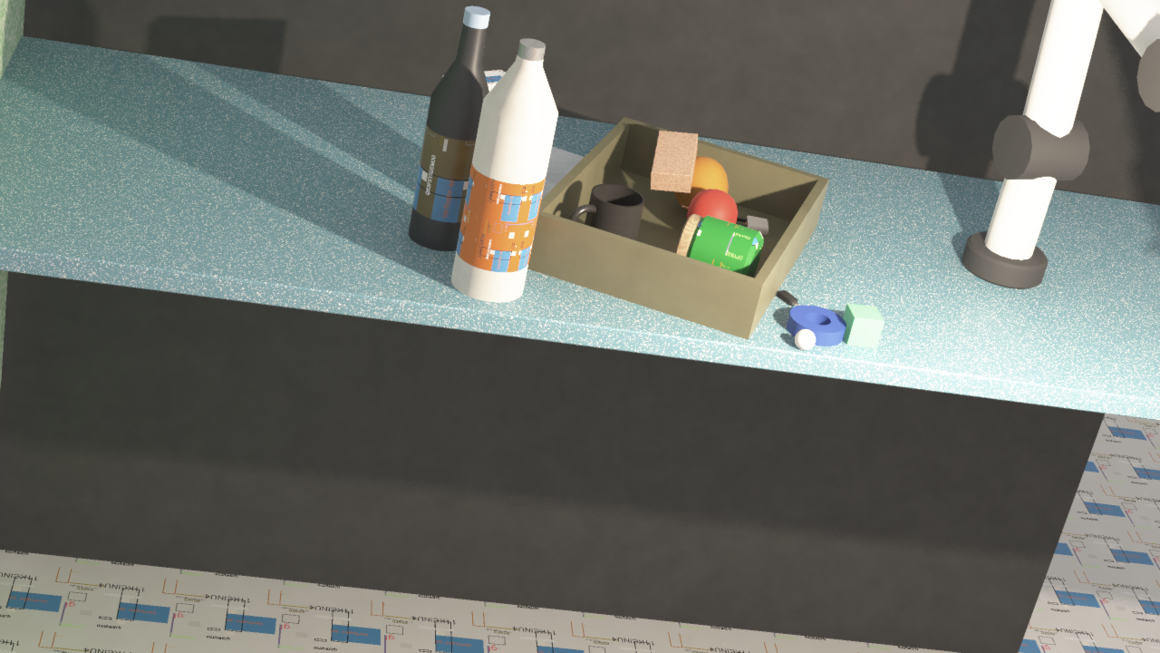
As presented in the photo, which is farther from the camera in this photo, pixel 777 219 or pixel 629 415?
pixel 629 415

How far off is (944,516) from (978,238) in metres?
0.831

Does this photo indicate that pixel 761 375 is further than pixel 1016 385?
Yes

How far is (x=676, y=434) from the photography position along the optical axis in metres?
3.261

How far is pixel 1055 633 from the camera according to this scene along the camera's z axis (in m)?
3.646

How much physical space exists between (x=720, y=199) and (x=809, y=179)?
180mm

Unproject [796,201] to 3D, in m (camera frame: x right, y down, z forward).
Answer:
(0.298, -0.172, 2.688)

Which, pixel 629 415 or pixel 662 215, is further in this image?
pixel 629 415

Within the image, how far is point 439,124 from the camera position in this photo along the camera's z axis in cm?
234.4

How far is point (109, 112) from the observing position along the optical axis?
8.516ft

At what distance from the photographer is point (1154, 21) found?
2337mm

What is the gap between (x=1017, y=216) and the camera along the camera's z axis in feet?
8.614

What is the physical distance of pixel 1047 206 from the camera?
8.641ft

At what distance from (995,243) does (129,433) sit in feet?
4.685

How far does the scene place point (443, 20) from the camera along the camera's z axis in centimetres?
288.6

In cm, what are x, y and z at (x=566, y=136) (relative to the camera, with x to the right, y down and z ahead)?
(-1.9, -27.6, 283.1)

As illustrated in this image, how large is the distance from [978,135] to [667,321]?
35.67 inches
